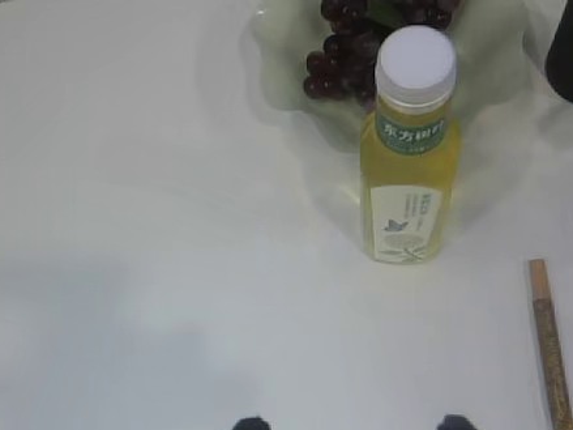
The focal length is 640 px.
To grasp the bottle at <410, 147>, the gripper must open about 5.7 cm.
